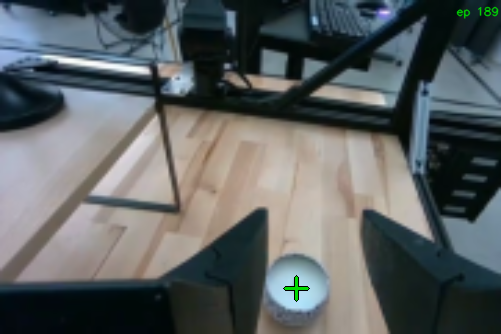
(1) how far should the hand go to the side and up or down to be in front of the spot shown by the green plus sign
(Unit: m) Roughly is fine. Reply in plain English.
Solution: Pointing the fingers straight at the spot shown by the green plus sign calls for a shift of 0.01 m to the left and 0.14 m down.
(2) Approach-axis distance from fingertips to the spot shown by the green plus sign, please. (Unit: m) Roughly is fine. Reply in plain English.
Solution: Measured along the approach axis, the fingertips are short of the spot shown by the green plus sign by 0.12 m.
